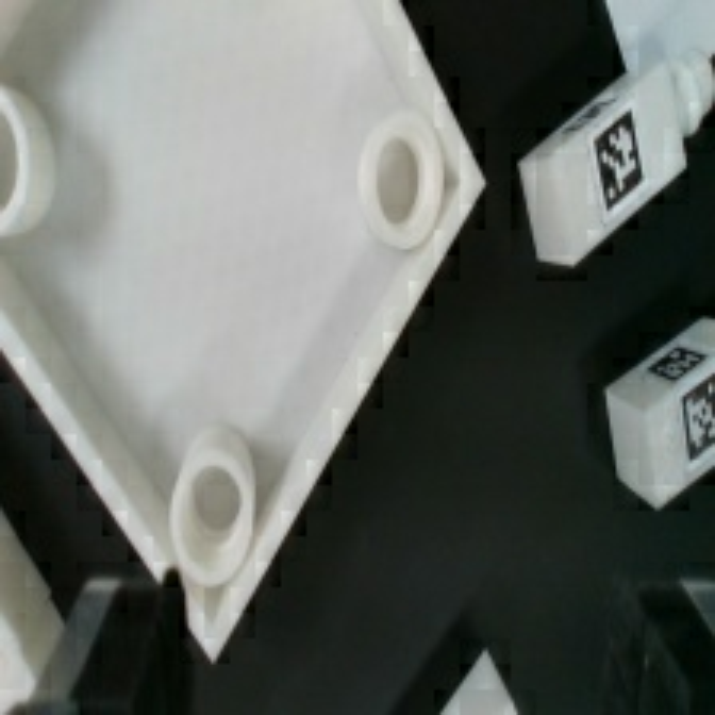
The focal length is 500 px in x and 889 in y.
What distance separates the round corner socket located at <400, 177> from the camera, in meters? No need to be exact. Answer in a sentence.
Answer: In camera coordinates, the round corner socket located at <400, 177> has a depth of 0.23 meters.
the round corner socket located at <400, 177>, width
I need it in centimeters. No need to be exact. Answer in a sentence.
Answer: A grasp on the round corner socket located at <400, 177> requires a jaw opening of about 4 centimeters.
